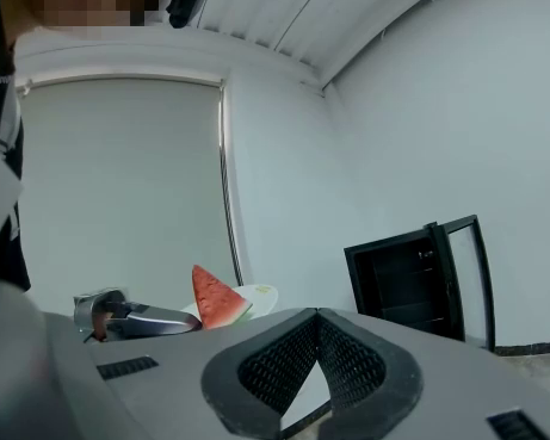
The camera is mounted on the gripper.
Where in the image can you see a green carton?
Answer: I don't see the green carton anywhere in the frame.
how far is the surface at 316,233 from the surface at 175,276 in real life
[centimeters] Tell me briefly.
Answer: Looks like 87.7 cm.
Distance of the watermelon from the lens (centimeters)? Answer in a sentence.
Answer: Its depth is about 17.9 cm.
